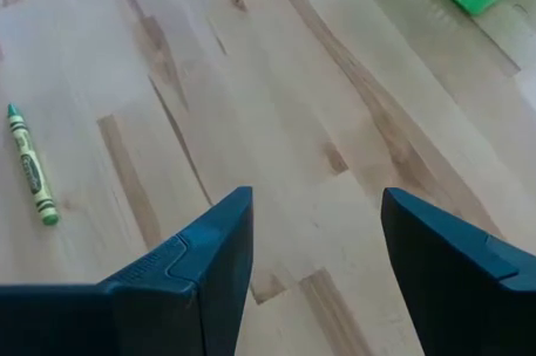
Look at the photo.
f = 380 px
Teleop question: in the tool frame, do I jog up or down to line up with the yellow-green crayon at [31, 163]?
down
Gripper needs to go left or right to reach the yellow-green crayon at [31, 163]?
left
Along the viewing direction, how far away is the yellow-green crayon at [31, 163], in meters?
0.239
